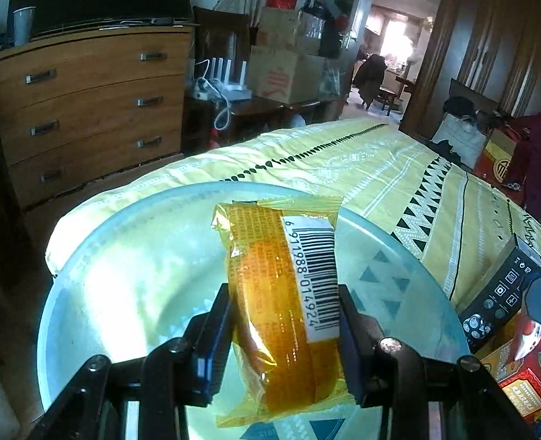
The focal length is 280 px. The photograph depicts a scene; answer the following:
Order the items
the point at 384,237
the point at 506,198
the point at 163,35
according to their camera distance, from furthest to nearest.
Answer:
the point at 506,198
the point at 163,35
the point at 384,237

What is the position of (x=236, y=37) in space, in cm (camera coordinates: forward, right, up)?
(143.8, -21.9, 113.9)

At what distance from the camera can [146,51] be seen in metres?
0.795

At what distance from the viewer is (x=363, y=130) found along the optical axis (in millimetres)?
1041

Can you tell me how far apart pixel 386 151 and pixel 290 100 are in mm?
844

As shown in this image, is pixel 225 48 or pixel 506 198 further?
pixel 225 48

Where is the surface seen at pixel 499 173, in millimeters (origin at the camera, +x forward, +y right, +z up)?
(1313, 1491, 317)

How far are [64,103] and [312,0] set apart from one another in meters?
1.682

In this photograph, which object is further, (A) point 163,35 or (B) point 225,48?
(B) point 225,48

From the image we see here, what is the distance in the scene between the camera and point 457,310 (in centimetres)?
39.1

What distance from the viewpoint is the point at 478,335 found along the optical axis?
1.068 ft

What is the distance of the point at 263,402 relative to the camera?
0.298ft

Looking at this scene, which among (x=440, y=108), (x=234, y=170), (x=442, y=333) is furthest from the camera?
(x=440, y=108)

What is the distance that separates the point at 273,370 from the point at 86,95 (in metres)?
1.000

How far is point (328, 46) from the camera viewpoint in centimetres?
177.4

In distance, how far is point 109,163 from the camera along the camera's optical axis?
0.924 m

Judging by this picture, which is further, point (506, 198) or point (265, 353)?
point (506, 198)

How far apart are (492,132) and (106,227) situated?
6.669 ft

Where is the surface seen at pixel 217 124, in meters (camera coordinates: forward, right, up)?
(1.262, -0.259, 0.465)

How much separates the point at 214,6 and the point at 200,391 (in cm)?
178.9

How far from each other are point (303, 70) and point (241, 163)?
4.130 ft

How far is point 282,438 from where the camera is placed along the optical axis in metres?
0.200

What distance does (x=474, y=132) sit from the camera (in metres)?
1.415
